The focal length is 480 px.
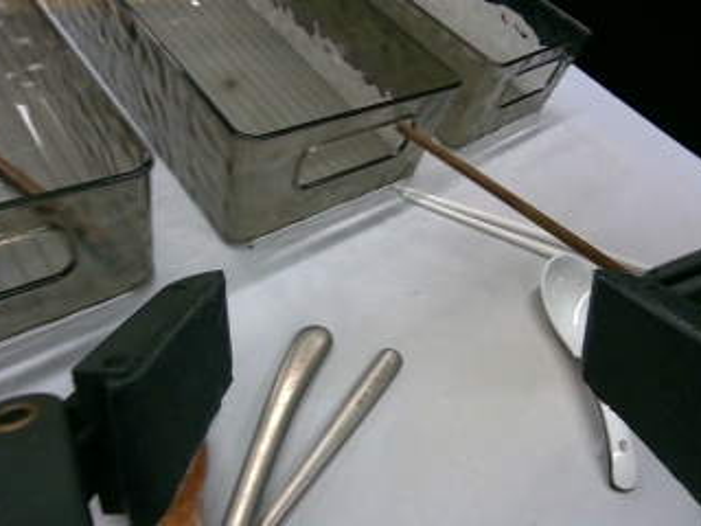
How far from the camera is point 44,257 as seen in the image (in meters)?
0.226

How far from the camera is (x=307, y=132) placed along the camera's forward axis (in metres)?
0.221

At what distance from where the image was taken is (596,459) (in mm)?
240

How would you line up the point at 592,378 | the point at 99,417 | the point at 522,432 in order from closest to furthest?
the point at 99,417 < the point at 592,378 < the point at 522,432

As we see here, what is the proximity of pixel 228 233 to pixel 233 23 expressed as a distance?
0.758ft

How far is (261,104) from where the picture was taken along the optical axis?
1.108 feet

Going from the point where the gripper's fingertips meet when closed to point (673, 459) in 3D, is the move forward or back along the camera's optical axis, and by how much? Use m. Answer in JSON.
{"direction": "back", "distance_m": 0.039}

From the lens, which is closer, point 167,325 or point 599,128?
point 167,325

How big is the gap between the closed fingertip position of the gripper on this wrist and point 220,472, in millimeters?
130

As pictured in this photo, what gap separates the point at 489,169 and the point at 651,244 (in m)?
0.142

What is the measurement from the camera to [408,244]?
29.7cm

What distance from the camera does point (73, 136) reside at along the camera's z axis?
26.4 cm

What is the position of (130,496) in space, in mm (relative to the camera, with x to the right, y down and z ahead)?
(-31, 33, 69)

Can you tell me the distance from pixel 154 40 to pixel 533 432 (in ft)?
0.885

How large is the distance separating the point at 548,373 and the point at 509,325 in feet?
0.113

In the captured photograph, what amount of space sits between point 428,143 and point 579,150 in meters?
0.211

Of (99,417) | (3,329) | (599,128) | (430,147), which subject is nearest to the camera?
(99,417)

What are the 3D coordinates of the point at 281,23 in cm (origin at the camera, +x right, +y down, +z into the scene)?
(-5.7, -19.8, 39.4)

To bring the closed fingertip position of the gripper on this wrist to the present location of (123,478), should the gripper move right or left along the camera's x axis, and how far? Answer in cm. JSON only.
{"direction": "left", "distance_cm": 4.6}

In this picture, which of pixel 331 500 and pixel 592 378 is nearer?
pixel 592 378

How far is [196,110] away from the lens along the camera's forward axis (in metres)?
0.222

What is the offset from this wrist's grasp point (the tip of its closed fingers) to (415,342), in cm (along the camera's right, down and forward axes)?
(2.1, 3.5, 14.2)

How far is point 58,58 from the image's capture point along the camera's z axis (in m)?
0.226

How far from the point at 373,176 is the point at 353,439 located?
0.515 ft

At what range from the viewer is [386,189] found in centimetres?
32.2

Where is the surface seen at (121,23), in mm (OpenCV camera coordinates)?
(-119, -125, 251)

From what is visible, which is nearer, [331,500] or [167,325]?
[167,325]
